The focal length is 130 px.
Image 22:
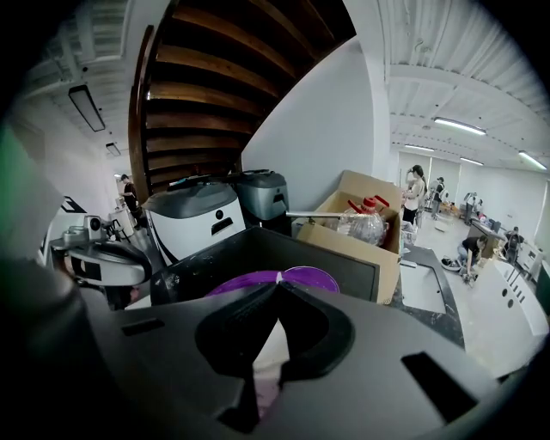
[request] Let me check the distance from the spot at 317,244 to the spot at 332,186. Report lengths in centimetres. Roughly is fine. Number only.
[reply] 85
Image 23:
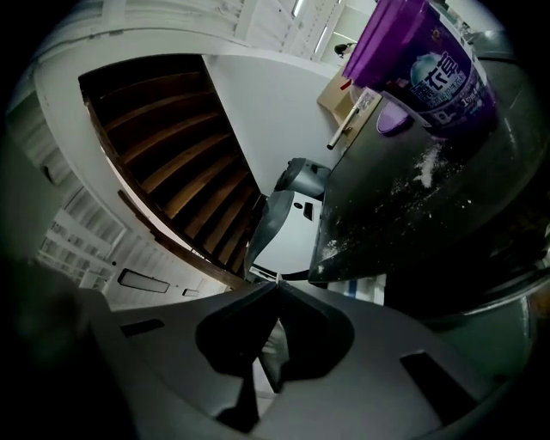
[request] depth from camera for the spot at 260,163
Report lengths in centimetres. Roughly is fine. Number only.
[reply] 167
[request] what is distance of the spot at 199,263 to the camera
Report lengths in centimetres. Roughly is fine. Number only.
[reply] 140
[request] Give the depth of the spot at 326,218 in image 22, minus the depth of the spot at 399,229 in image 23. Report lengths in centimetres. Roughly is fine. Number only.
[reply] 61
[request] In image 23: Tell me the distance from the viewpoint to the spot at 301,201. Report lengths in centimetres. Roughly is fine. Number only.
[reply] 74
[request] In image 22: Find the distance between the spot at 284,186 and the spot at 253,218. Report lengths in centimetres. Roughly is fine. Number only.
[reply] 45
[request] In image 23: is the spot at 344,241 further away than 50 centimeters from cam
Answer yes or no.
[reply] No.
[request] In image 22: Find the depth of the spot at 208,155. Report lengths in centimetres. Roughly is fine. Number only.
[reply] 152
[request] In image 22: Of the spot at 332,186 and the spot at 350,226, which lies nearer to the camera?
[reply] spot at 350,226
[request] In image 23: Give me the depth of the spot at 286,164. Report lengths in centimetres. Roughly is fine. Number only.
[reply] 160
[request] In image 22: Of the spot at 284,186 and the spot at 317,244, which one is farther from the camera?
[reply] spot at 284,186
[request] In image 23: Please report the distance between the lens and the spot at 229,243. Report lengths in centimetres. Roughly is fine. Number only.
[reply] 161
